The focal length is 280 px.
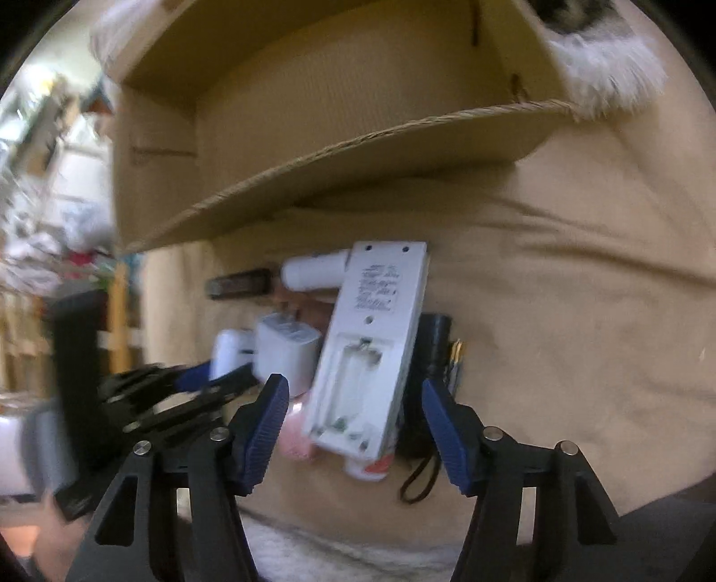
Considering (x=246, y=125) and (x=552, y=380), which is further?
(x=246, y=125)

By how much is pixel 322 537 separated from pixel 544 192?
0.330 m

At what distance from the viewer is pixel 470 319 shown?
15.3 centimetres

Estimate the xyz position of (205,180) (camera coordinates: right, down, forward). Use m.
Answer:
(-0.157, -0.136, 0.232)

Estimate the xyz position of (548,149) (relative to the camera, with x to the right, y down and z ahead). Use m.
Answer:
(0.129, -0.108, 0.128)

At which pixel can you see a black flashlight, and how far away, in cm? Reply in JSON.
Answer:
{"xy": [432, 345], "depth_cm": 15.1}

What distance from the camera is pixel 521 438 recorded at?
5.34 inches

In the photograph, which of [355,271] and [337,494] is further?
[337,494]

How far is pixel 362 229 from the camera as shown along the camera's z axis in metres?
0.182

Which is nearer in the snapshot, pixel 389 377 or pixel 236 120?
pixel 389 377

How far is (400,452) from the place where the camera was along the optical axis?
0.525ft

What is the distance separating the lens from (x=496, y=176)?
14.5 cm

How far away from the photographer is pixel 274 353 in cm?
17.5

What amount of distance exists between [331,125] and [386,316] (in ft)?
0.487

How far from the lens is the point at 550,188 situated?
130mm

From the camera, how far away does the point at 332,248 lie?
0.191m

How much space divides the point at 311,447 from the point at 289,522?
125mm

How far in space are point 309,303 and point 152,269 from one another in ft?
0.948
